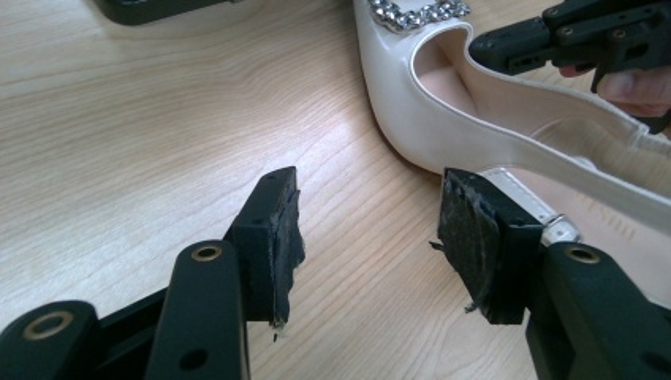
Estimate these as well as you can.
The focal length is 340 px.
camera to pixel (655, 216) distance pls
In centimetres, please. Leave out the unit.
10.4
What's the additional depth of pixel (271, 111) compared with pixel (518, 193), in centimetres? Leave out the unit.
7.6
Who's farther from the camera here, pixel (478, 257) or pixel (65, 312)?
pixel (478, 257)
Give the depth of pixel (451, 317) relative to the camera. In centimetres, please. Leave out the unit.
17.6
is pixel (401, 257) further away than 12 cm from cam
yes
